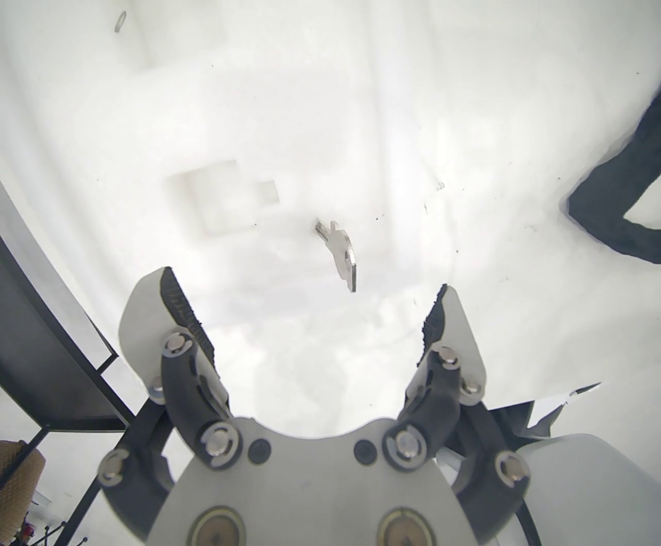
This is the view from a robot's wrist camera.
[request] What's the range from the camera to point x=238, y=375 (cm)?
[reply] 23.4 cm
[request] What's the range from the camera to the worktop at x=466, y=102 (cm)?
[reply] 13.7 cm
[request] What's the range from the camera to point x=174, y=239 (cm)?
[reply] 14.2 cm
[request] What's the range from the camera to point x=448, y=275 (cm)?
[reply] 18.5 cm
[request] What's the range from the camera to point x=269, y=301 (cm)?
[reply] 17.1 cm
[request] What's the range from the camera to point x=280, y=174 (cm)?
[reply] 12.5 cm
